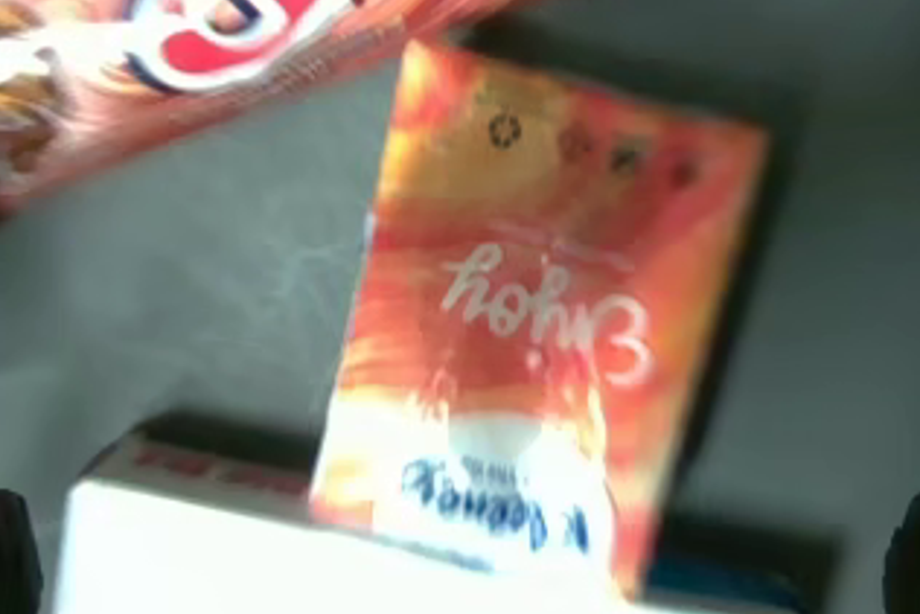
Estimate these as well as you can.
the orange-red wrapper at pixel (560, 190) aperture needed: 2.0 in
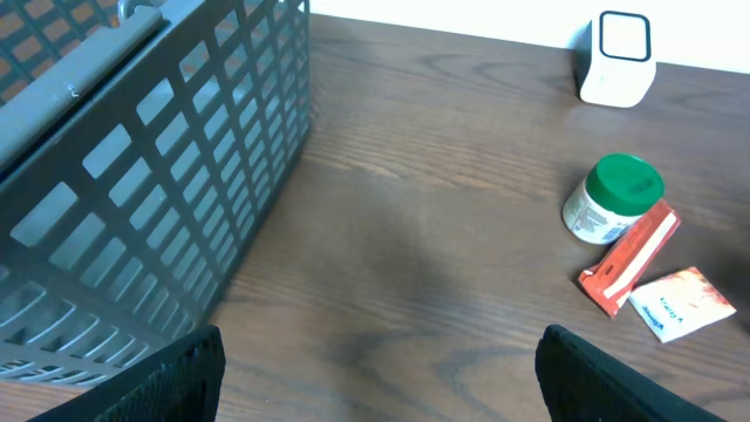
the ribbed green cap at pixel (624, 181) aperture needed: 2.4 in
